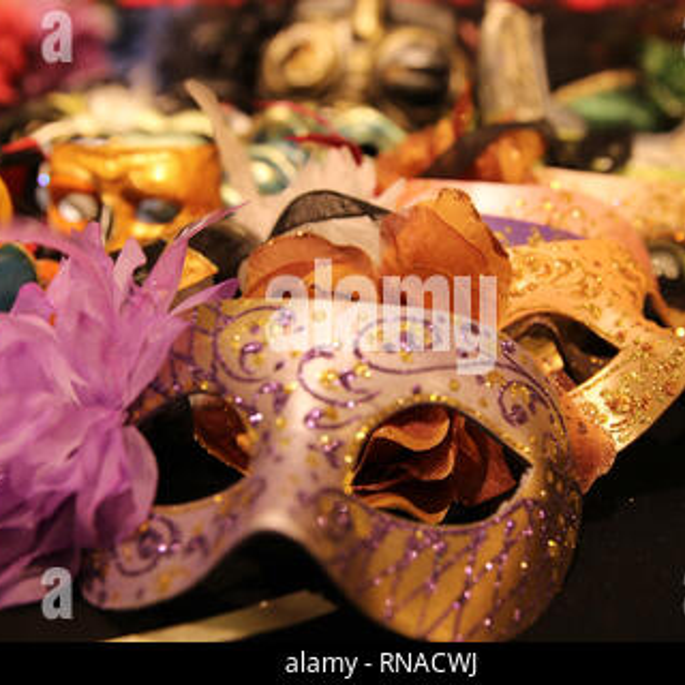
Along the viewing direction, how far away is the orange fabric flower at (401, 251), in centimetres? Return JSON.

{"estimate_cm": 62.9}

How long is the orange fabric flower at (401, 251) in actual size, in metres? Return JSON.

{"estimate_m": 0.107}

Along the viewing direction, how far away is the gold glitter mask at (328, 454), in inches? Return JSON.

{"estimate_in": 22.0}

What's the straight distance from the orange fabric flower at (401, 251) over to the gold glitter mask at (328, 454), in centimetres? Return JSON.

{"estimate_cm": 11.1}

